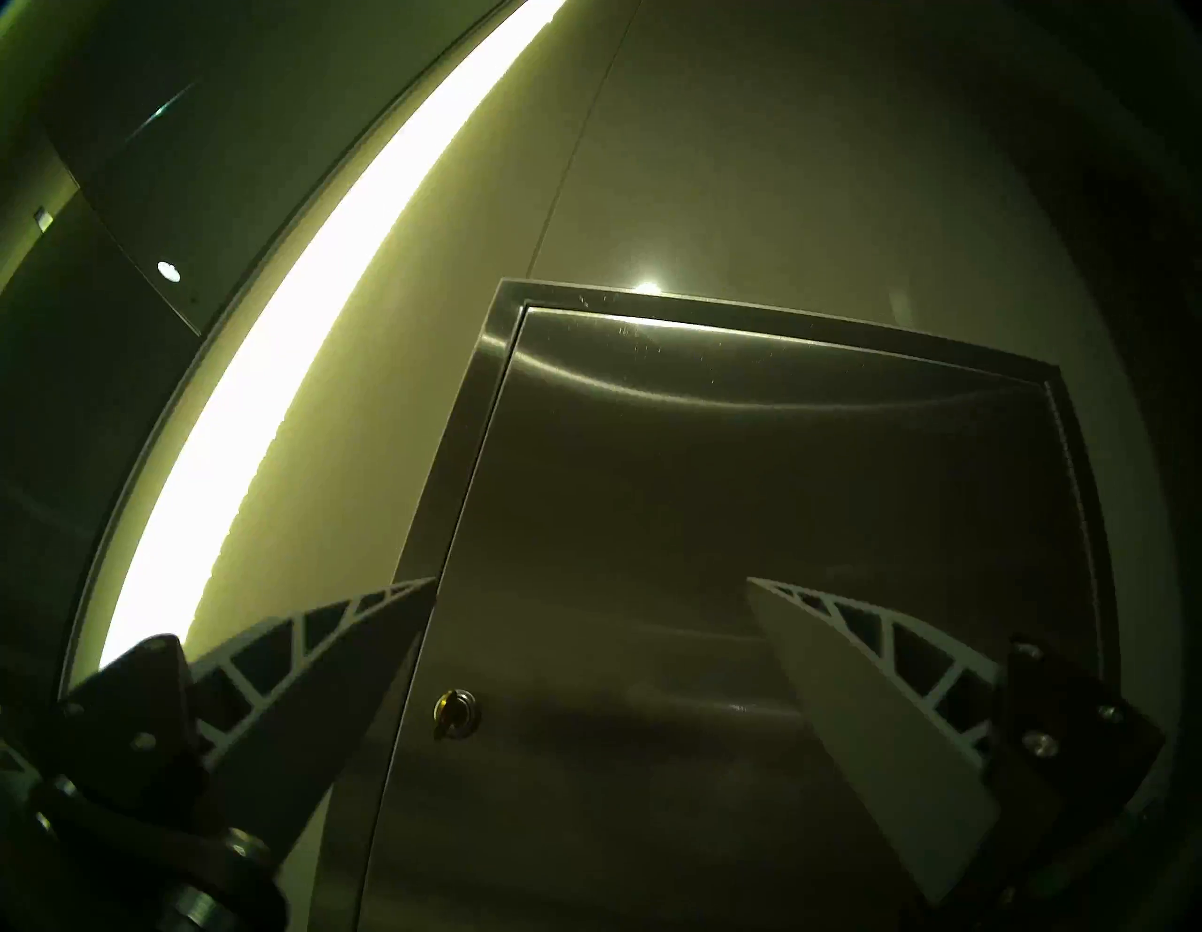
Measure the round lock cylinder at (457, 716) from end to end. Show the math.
True size ≈ 2.3 cm
Endpoints: (457, 689), (457, 739)
Size in pixels = 739 - 689 = 50 px
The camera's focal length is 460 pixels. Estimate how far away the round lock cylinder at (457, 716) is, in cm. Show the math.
Distance from the camera = focal length × true size / size in pixels = 460 × 2.3 / 50 = 21.2 cm
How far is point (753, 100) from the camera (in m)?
0.466
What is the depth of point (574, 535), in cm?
24.1
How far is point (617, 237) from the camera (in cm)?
35.4
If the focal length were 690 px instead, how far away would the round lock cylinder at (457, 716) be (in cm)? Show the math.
Distance from the camera = focal length × true size / size in pixels = 690 × 2.3 / 50 = 31.7 cm
